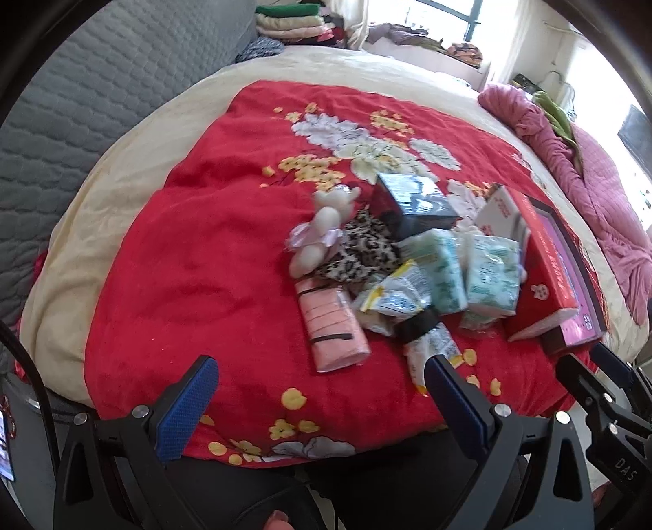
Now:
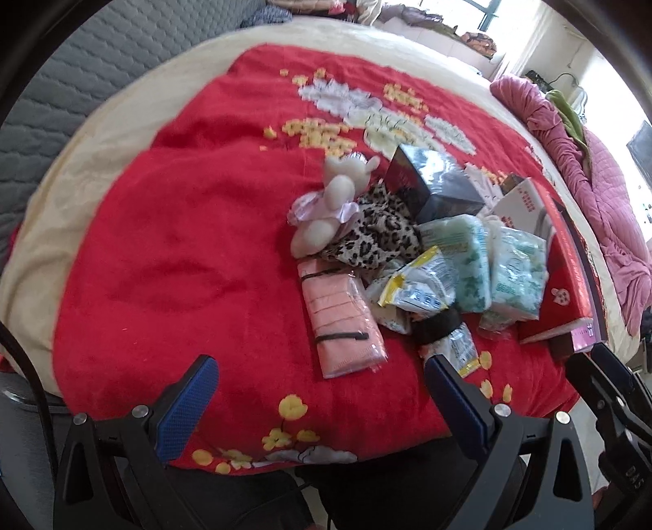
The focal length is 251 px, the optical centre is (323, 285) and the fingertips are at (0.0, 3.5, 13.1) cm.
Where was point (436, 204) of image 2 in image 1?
[411, 222]
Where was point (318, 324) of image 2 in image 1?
[312, 330]
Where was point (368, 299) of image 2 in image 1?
[355, 308]
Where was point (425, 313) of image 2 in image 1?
[403, 316]
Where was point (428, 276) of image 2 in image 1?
[403, 284]
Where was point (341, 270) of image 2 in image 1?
[331, 286]
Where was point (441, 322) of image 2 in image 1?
[417, 323]
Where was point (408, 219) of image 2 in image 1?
[387, 238]
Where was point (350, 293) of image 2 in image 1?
[337, 303]
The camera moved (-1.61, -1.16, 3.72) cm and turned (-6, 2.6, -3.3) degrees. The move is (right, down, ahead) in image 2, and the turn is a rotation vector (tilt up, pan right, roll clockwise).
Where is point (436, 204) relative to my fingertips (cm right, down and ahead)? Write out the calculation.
Match in image 1: (411, 222)
Lens distortion: too large to triangulate
Estimated depth ≈ 18.6 cm
Right of the camera ≈ 9.4 cm
Down from the camera ≈ -6.7 cm
From the fingertips = (right, down, depth) - fingertips = (9.4, -6.7, 18.6) - (0.0, 3.5, 13.1) = (9.4, -10.2, 5.5) cm
Between the fingers? no
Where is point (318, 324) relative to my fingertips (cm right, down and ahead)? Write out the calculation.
Match in image 1: (312, 330)
Lens distortion: small
Without the rotation = (312, 330) rotated by (6, -2.6, 3.3) degrees = (299, 302)
Parallax in y = 302 - 324 = -22 px
Pixels from centre = 302 - 285 = 17 px
Depth = (focal length × move down - pixels from centre × move ahead) / parallax = (251 × (-1.16) - 17 × 3.72) / (-22) = (-291.16 - 63.24) / (-22) = -354.4 / (-22) = 16.1 cm
Right of the camera = (x - centre x) × depth / focal length = (318 - 323) × 16.1 / 251 = -0.3 cm
Down from the camera = (y - centre y) × depth / focal length = (324 - 285) × 16.1 / 251 = 2.5 cm
From the fingertips = (right, down, depth) - fingertips = (-0.3, 2.5, 16.1) - (0.0, 3.5, 13.1) = (-0.3, -1.0, 3.0) cm
Between the fingers? no
